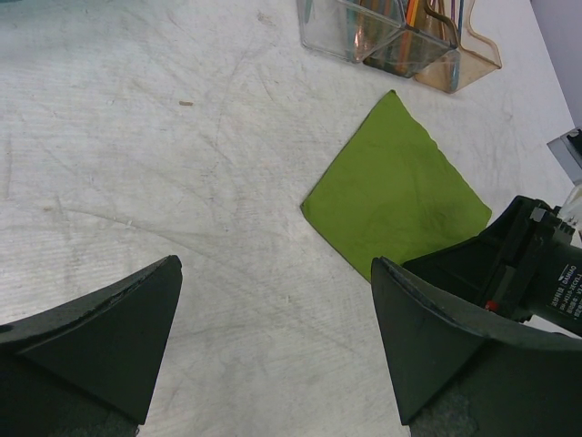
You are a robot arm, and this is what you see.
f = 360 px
closer: the surface at [359, 361] or the surface at [388, 348] = the surface at [388, 348]
the surface at [150, 237] depth (from camera) = 24 cm
depth of the surface at [38, 371] = 7 cm
extra camera distance the surface at [309, 164] compared to the surface at [31, 265] = 12 cm
spatial distance the surface at [25, 389] to the surface at [309, 164] = 28 cm
